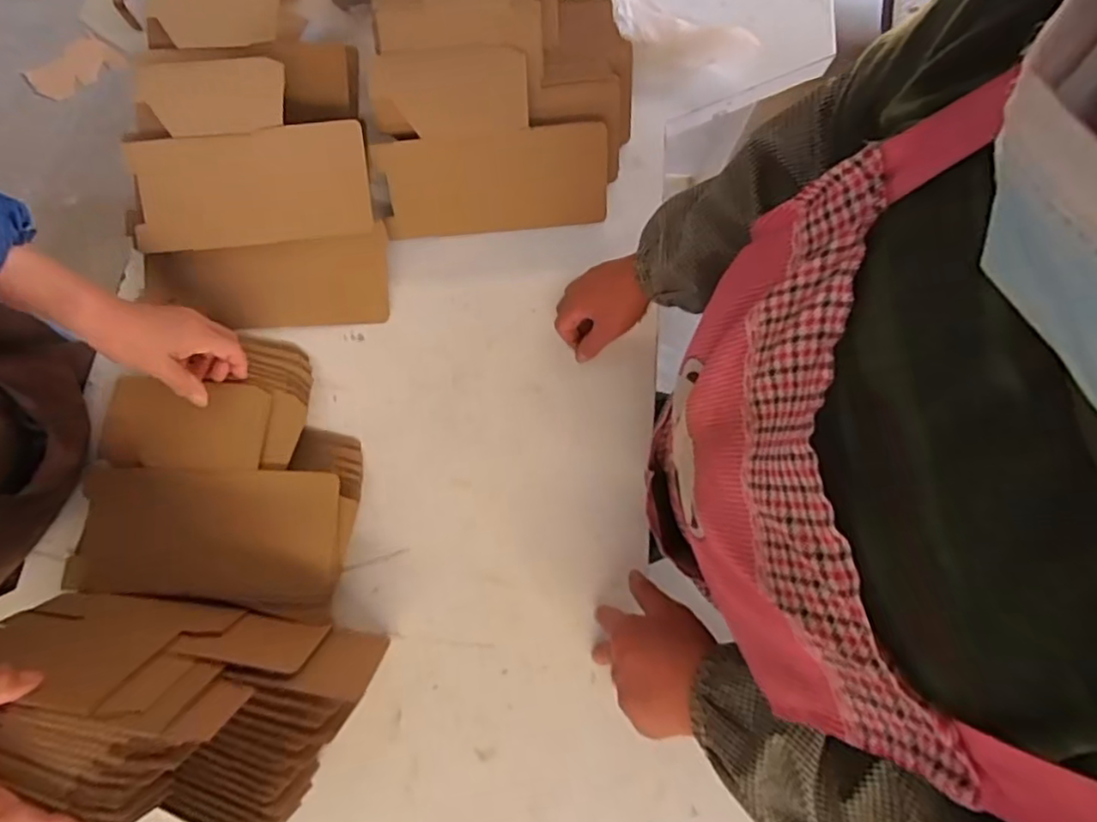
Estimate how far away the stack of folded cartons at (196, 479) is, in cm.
62.0
